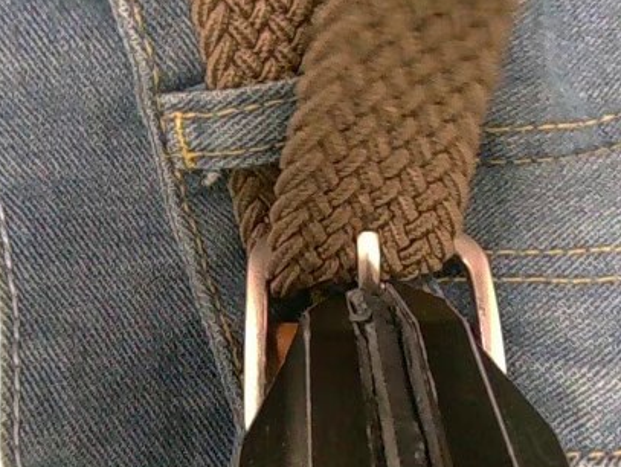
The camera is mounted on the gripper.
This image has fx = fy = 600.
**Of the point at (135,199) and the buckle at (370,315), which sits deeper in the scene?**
That would be the point at (135,199).

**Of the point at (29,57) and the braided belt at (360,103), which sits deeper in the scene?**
That would be the point at (29,57).

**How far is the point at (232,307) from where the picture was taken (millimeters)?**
About 102 millimeters from the camera.

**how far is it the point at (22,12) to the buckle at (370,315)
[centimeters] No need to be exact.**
Estimated: 9 centimeters.

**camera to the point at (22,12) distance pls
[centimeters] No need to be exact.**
Looks like 12 centimeters.

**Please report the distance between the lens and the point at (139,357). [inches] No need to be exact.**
4 inches, roughly.

